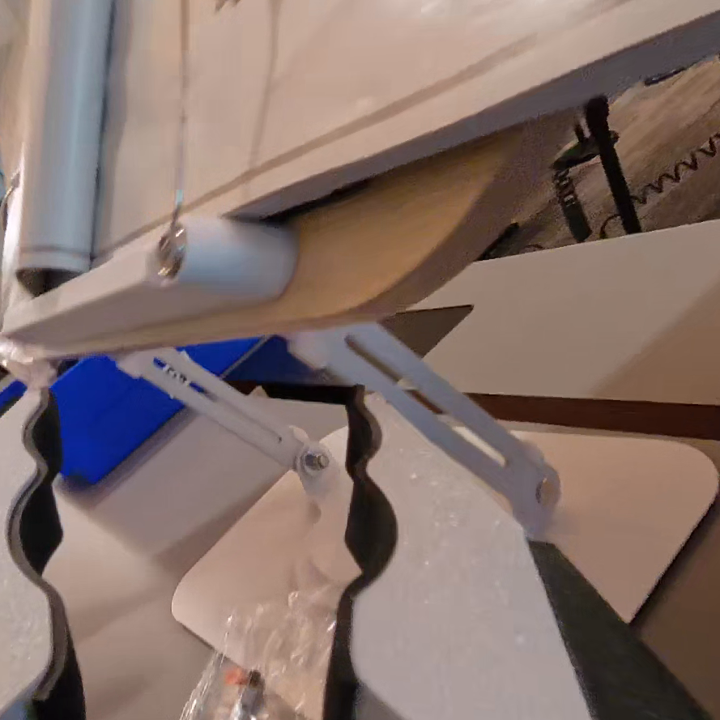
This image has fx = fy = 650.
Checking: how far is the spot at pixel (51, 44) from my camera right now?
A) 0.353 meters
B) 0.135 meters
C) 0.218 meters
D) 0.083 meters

C) 0.218 meters

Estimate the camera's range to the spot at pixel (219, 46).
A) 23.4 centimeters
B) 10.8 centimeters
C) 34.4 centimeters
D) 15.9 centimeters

D) 15.9 centimeters

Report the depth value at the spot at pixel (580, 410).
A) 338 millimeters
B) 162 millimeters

A) 338 millimeters

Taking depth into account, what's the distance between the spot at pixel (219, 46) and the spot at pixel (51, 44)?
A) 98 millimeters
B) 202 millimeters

A) 98 millimeters

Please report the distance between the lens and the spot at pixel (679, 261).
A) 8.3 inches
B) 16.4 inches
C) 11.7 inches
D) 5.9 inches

B) 16.4 inches

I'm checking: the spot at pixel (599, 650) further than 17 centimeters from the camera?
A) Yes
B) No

B) No

